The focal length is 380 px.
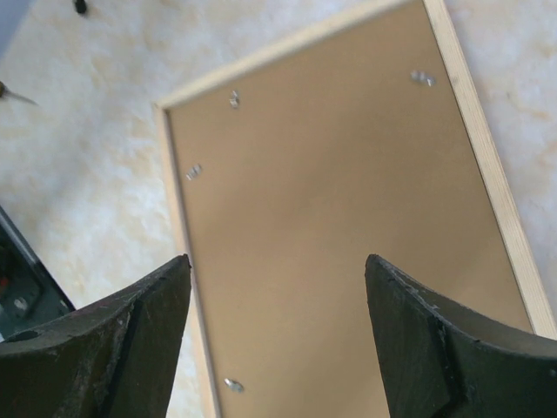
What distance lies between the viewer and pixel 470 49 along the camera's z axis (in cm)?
34.3

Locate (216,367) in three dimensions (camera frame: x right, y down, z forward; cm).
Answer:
(-6.8, 17.4, 41.3)

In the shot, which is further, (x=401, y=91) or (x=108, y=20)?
(x=108, y=20)

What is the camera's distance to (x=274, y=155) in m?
0.402

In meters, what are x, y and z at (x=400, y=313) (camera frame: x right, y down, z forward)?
(0.034, 0.029, 0.104)

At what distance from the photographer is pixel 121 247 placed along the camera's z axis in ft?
1.585

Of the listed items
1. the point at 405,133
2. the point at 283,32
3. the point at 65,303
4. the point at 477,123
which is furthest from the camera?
the point at 65,303

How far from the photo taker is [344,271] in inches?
14.33

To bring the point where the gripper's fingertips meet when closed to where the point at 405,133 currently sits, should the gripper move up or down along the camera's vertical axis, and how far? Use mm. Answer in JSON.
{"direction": "up", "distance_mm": 93}

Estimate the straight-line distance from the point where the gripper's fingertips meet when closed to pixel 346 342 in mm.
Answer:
244

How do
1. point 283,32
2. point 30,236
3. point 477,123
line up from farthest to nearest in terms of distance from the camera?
1. point 30,236
2. point 283,32
3. point 477,123

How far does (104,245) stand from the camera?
0.496 m

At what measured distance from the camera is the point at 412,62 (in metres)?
0.357

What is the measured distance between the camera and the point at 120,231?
0.487 metres

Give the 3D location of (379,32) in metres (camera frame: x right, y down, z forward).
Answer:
(0.102, -0.176, 0.374)

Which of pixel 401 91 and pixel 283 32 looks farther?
pixel 283 32

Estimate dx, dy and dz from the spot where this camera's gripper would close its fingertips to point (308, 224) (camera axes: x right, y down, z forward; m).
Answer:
(0.031, -0.006, 0.232)

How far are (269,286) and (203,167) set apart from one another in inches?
6.09

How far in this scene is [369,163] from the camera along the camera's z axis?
0.363 metres

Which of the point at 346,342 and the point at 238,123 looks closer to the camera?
the point at 346,342

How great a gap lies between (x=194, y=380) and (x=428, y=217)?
30.8 cm

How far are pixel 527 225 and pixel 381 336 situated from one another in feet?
0.857

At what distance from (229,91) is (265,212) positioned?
0.484 ft

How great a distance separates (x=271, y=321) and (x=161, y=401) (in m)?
0.286

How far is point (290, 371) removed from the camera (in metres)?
0.378

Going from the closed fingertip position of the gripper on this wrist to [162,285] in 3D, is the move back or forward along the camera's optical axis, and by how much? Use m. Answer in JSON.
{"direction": "back", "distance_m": 0.036}

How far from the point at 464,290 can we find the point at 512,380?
0.990 feet
